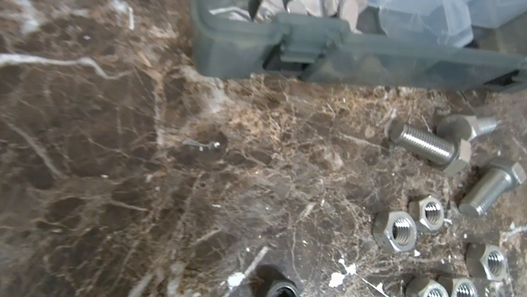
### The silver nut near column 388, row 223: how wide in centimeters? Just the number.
2.8

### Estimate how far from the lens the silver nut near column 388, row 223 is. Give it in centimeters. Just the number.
16.1

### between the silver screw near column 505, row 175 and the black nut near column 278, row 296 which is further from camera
silver screw

